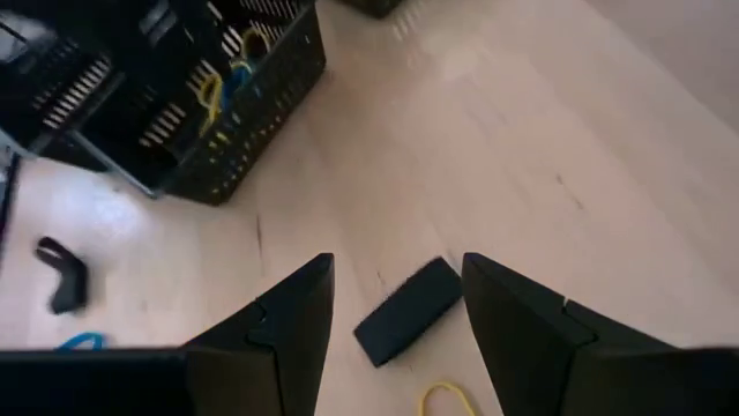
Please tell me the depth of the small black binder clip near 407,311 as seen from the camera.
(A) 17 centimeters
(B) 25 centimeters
A

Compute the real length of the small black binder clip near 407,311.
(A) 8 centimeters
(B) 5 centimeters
B

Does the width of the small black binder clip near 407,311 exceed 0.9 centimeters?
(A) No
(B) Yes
B

